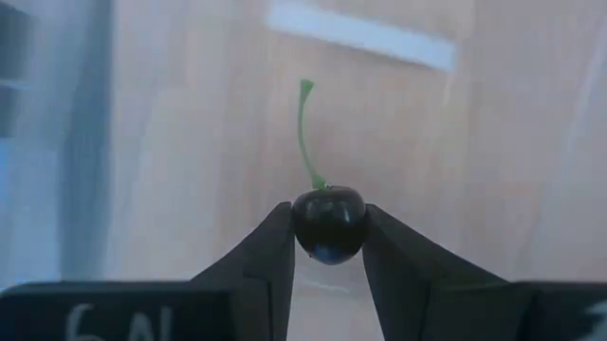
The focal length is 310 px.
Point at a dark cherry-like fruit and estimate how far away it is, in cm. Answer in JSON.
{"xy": [329, 209], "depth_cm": 9.1}
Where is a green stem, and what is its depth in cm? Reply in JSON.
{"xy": [306, 88], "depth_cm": 14.3}
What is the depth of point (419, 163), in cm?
13.3
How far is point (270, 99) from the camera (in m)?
0.148
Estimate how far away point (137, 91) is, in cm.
16.5
